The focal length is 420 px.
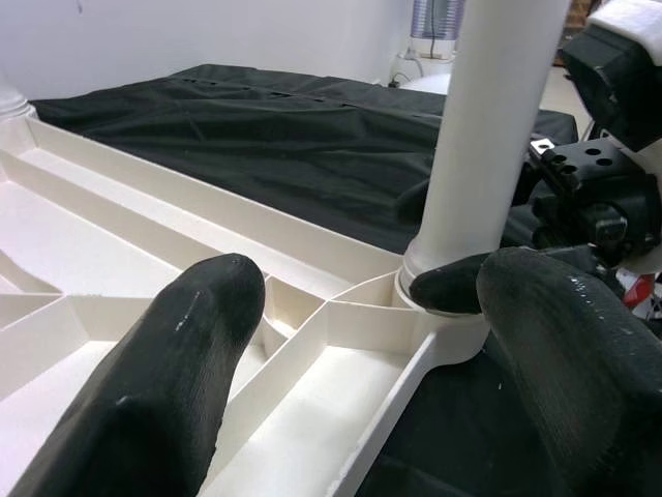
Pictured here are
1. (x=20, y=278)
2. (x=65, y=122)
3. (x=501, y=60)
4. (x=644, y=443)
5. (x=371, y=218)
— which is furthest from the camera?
(x=65, y=122)

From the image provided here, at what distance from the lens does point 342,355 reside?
20.7cm

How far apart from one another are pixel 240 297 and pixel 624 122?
159 millimetres

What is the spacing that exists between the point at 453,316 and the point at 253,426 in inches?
3.95

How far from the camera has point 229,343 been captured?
80mm

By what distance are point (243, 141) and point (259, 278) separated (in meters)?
0.395

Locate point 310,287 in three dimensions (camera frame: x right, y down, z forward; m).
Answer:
(-0.015, 0.023, 0.253)

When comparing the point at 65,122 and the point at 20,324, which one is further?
the point at 65,122

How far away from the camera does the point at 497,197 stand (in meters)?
0.182

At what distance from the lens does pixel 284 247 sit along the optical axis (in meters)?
0.276

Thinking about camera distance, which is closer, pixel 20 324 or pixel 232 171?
pixel 20 324

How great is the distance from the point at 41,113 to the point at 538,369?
590mm

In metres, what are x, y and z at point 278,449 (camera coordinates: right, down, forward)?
(-0.023, 0.080, 0.167)

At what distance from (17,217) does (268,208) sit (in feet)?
0.667

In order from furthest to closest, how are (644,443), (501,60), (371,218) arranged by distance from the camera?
(371,218), (501,60), (644,443)

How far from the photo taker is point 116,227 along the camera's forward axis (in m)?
0.299

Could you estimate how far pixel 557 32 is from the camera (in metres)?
0.151

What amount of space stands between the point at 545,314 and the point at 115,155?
368 mm

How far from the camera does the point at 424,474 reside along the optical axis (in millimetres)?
164

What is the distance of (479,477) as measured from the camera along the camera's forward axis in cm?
16.0

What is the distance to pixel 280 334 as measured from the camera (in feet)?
0.658

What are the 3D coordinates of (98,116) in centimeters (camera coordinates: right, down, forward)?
(-28.6, -16.0, 49.7)

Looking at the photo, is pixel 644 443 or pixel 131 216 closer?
pixel 644 443
